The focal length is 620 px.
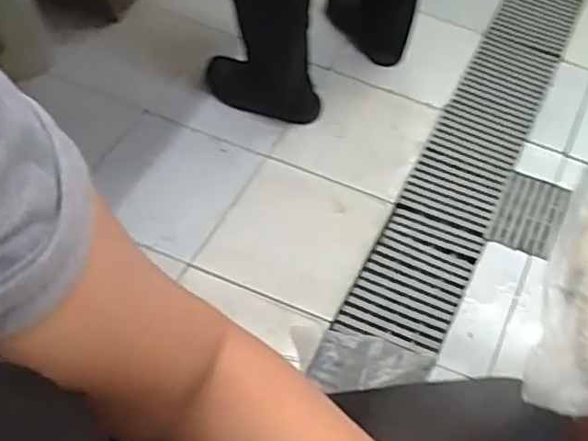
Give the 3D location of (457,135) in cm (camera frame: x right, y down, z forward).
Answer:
(39.4, -20.3, 143.9)

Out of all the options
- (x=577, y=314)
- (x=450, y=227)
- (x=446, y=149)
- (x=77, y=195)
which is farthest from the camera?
(x=446, y=149)

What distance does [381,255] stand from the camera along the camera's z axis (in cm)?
125.1

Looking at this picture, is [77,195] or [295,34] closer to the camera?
[77,195]

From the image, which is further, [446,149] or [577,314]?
[446,149]

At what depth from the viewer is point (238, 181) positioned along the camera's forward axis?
1.435 metres

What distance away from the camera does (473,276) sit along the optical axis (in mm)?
1211

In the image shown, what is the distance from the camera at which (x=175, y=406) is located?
355 mm

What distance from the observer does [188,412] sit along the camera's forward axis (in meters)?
0.355

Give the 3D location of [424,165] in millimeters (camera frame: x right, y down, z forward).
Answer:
(308, -127, 1412)

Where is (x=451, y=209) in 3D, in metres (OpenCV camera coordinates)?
(0.352, -0.026, 1.323)

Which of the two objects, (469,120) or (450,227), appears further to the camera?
(469,120)

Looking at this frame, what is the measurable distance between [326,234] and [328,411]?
92.1 centimetres

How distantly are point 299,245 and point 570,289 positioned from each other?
0.837 metres

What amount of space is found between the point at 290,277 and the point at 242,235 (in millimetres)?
153

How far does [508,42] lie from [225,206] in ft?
2.765

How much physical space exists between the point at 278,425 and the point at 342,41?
1434 millimetres

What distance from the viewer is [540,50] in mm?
1538

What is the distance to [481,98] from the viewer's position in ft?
4.912

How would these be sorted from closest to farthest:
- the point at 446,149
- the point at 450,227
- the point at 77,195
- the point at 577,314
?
the point at 77,195, the point at 577,314, the point at 450,227, the point at 446,149

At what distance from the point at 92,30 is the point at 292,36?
62.4 centimetres

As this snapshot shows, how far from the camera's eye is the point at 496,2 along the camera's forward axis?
5.698 ft

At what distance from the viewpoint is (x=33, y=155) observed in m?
0.282
